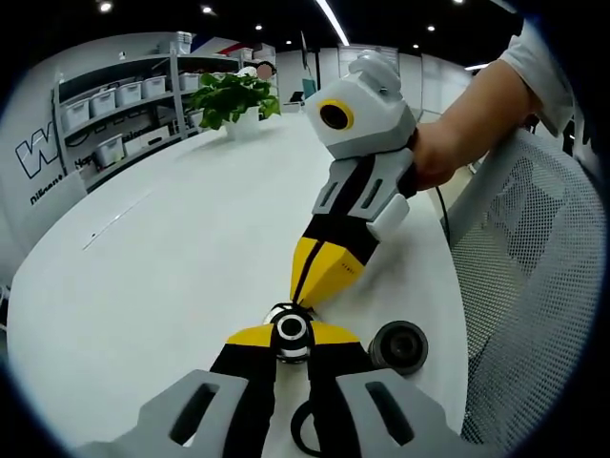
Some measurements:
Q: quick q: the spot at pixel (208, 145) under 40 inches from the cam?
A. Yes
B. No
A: A. Yes
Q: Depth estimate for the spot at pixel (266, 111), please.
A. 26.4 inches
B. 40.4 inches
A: A. 26.4 inches
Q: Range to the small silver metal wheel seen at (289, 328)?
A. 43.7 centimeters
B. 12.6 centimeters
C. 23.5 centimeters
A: B. 12.6 centimeters
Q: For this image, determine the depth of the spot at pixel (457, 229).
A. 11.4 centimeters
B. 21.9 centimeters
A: B. 21.9 centimeters
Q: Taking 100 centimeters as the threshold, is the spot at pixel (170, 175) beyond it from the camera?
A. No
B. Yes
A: A. No
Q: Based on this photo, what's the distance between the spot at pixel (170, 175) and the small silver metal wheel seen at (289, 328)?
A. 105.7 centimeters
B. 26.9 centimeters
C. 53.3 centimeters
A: C. 53.3 centimeters
